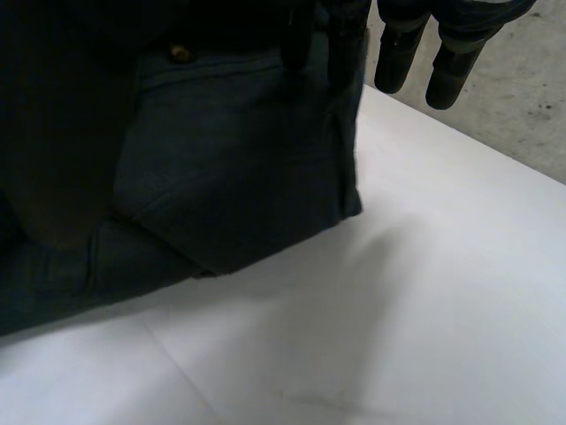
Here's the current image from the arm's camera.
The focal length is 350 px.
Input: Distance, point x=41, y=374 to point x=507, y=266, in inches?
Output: The distance from point x=41, y=374 to point x=507, y=266 is 11.2 in.
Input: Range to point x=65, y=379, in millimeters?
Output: The estimated depth of point x=65, y=379 from the camera is 119 mm.
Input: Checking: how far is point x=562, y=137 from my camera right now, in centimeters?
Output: The distance between the lens and point x=562, y=137 is 45.8 cm.
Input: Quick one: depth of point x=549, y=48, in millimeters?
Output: Point x=549, y=48 has a depth from the camera of 441 mm.
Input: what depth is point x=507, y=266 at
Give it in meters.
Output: Along the camera's viewing axis, point x=507, y=266 is 0.253 m out.
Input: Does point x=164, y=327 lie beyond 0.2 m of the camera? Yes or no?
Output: no
